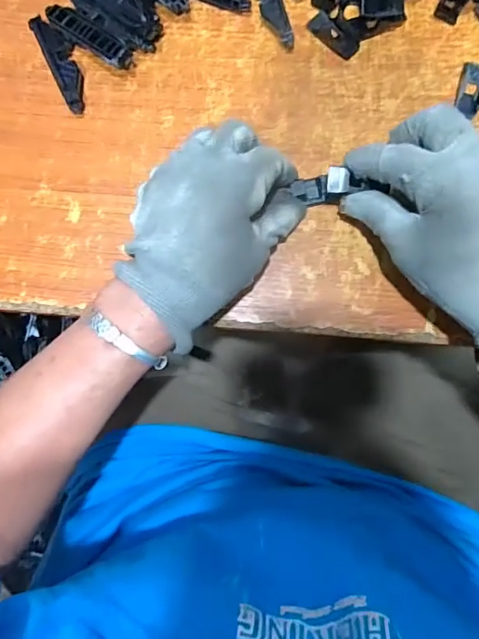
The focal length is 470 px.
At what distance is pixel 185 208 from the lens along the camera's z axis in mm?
264

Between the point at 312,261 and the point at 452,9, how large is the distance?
0.22 meters

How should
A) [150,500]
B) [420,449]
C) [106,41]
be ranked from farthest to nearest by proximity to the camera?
[420,449]
[150,500]
[106,41]

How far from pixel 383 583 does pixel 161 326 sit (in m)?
0.19

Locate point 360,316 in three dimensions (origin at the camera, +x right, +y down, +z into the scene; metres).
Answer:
(0.082, -0.003, 0.325)

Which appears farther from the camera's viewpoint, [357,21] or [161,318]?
[357,21]

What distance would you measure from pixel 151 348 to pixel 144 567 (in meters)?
0.12

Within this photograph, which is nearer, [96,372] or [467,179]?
[467,179]

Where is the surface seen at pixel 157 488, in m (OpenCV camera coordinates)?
(-0.065, 0.132, 0.385)

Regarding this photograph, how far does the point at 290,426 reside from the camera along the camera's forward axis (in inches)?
16.76

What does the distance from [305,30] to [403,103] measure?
9.2cm

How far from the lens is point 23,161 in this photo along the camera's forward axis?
1.119 feet

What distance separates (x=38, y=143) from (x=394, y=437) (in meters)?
0.38

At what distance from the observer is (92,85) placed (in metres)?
0.34

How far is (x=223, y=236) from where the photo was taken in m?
0.27

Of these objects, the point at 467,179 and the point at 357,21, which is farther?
the point at 357,21

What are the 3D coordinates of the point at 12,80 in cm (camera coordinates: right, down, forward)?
(-17.5, -18.4, 34.6)

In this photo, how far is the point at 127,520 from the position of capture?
1.194 feet

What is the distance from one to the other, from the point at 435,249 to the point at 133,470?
0.942 feet

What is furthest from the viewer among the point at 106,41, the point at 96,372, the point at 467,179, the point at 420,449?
the point at 420,449

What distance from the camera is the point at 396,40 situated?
33.9 cm

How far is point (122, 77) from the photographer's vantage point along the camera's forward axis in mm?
344

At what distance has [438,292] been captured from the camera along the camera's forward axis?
0.895 ft
